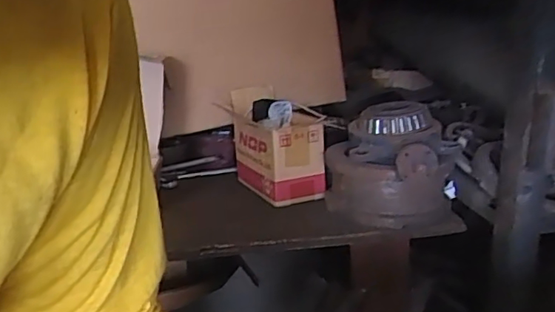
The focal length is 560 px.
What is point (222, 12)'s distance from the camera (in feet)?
3.898

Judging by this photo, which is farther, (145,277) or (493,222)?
(493,222)

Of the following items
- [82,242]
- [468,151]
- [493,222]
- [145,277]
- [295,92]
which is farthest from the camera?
[295,92]

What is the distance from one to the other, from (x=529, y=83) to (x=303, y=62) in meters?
0.520

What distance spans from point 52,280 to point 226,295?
133.6 centimetres

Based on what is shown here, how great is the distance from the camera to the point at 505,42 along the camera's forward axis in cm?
93.0

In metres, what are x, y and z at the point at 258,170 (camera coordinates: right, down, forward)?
(-0.036, 0.028, 1.083)

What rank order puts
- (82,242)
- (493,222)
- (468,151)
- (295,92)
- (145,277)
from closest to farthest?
(82,242) → (145,277) → (493,222) → (468,151) → (295,92)

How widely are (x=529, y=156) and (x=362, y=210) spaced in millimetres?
265

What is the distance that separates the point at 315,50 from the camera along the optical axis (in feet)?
3.947

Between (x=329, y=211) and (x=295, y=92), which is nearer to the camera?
(x=329, y=211)

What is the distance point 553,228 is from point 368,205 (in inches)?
10.63

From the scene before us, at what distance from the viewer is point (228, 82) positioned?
1.180 m

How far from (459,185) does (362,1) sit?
2.362 feet

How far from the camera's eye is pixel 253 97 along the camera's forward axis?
118.2cm

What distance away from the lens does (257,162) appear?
107.6 cm

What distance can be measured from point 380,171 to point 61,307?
66.0 centimetres

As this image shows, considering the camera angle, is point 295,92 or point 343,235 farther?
point 295,92

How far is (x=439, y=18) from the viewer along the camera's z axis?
1498mm

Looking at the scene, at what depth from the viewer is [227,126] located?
119.5 centimetres

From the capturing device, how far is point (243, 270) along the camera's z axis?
151.6 centimetres

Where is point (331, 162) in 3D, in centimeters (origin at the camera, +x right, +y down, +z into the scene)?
(9.7, 1.1, 100.4)

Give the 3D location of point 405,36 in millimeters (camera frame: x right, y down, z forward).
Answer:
(363, -338, 1595)
